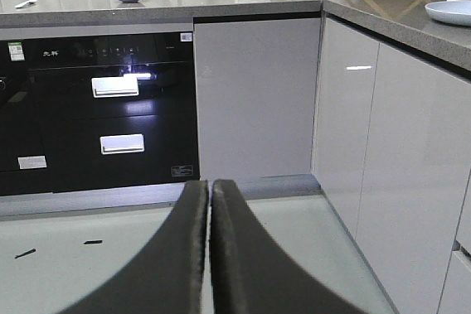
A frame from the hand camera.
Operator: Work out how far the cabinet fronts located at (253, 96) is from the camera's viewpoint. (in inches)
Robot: Maybe 61.7 inches.
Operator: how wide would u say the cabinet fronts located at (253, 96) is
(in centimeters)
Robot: The cabinet fronts located at (253, 96): about 45.0 centimeters.
